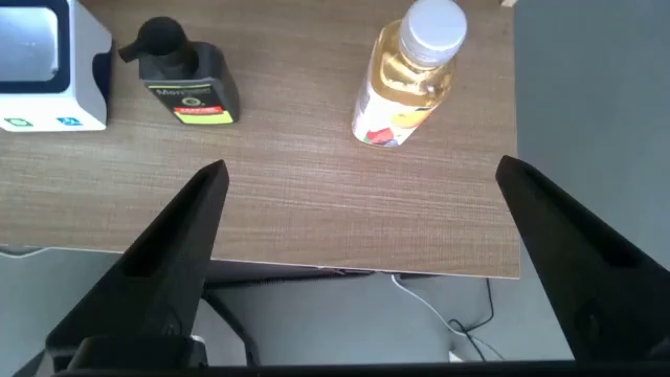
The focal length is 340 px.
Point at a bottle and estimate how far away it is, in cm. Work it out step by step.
Position in the image: (405, 87)
Endpoints: (371, 59), (450, 85)
Size in the image = sqrt((450 - 371)^2 + (85 - 59)^2) = 83 px
Physical size: about 6.3 cm
Distance from the camera = focal length * physical size / size in the image = 340 * 6.3 / 83 = 25.8 cm
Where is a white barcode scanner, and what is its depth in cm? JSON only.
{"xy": [57, 41], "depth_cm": 30.4}
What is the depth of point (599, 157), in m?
1.166
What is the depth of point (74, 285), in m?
0.902
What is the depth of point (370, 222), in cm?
36.2
